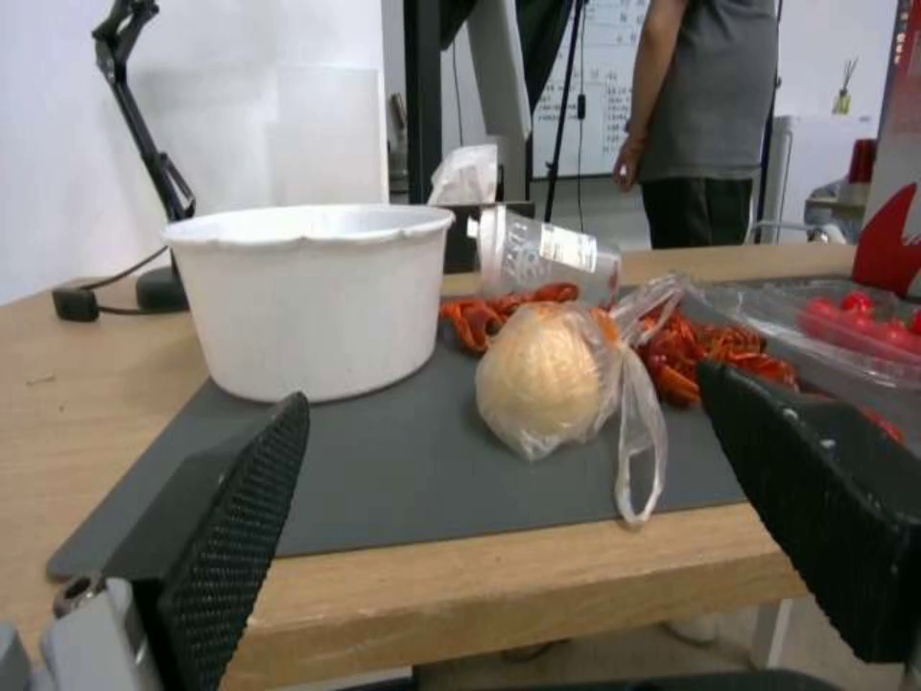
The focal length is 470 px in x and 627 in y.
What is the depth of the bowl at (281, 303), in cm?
35.7
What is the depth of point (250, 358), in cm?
34.2
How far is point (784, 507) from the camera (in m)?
0.091
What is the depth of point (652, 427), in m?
0.288
